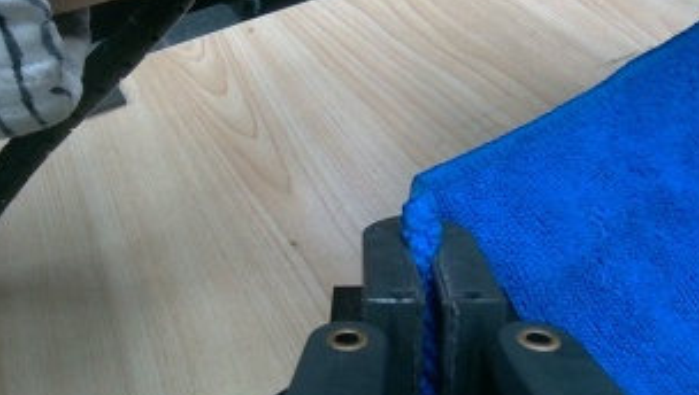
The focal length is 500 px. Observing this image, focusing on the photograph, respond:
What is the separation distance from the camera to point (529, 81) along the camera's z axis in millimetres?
254

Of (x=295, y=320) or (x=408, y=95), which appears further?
(x=408, y=95)

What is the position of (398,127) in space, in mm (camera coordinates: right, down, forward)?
(24, -33, 238)

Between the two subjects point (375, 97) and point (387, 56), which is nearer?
point (375, 97)

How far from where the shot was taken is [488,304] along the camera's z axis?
75 millimetres

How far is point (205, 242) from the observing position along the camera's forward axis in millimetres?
202

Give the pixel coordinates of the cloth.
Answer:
(688, 180)

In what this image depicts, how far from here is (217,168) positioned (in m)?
0.229

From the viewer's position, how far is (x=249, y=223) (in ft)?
0.677

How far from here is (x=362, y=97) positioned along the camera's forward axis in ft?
0.836

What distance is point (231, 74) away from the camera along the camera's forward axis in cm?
27.7

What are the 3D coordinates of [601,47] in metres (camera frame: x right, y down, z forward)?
(0.137, -0.082, 0.270)

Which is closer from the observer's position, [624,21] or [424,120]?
[424,120]

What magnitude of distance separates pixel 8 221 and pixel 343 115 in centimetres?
15.4

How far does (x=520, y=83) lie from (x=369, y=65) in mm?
80

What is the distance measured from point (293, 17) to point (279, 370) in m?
0.223

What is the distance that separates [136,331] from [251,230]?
0.056 meters

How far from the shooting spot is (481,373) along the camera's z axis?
0.247 feet
